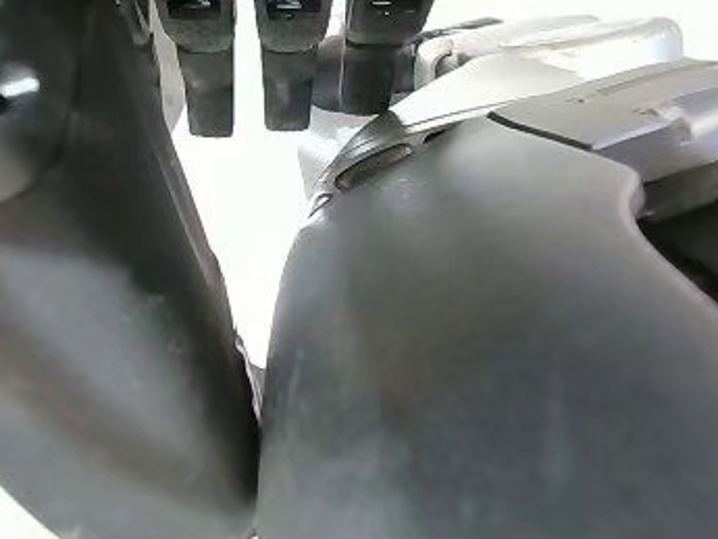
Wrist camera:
Query: What's the z-distance of pixel x=190, y=234 from the camera, in mm?
Result: 67 mm
Query: How far into the scene is pixel x=716, y=227, counting from the camera, in mm?
Result: 74 mm
Query: Measure how much further back pixel x=504, y=161 is relative to pixel x=581, y=429. Give it in mm.
Result: 37 mm
Query: What depth does the camera see pixel x=36, y=492 at, in mm?
Result: 70 mm
